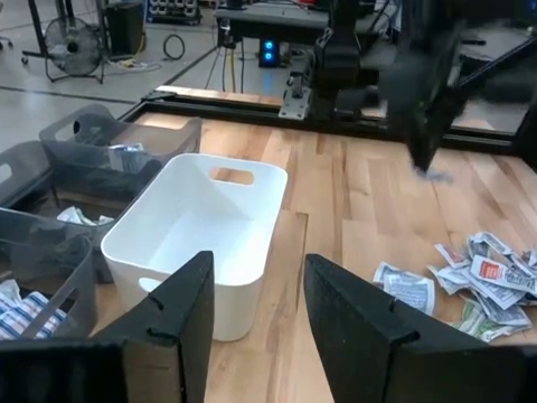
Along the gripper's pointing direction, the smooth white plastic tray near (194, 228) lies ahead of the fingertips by 31.1 centimeters.
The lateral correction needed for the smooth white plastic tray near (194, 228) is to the left.
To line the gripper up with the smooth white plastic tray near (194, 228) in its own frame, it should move 5.6 centimeters left and 12.4 centimeters down.
